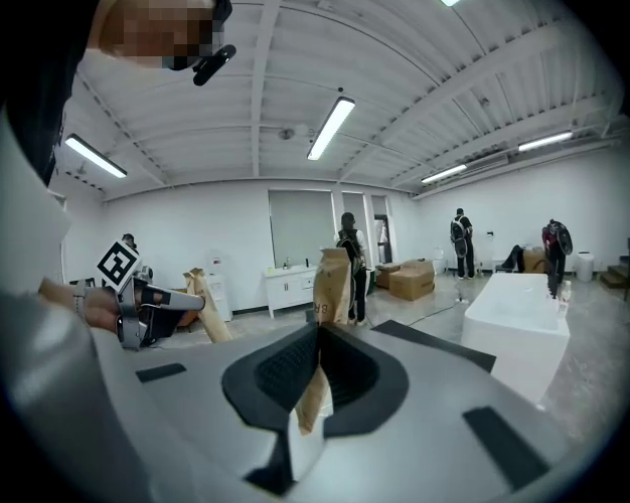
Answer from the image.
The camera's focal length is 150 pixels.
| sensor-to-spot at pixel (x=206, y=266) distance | 2.62 meters |
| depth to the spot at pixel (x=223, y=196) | 2.76 meters |
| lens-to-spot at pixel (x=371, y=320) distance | 2.07 meters |
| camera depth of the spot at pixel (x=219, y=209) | 2.74 meters |
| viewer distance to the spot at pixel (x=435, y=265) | 3.69 meters |
